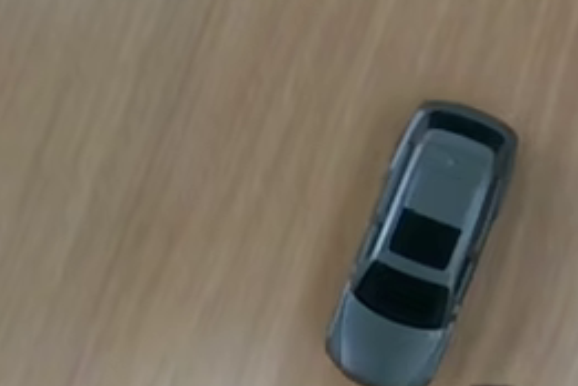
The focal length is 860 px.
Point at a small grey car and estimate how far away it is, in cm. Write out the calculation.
Location: (426, 249)
Edge pixels: (367, 227), (473, 267)
Apparent size = sqrt((473 - 367)^2 + (267 - 227)^2) = 113 px
Real size: about 2.5 cm
Distance = focal length * real size / apparent size = 860 * 2.5 / 113 = 19.0 cm
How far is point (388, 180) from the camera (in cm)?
19.8
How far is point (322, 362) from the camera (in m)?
0.213
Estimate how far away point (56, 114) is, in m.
0.215
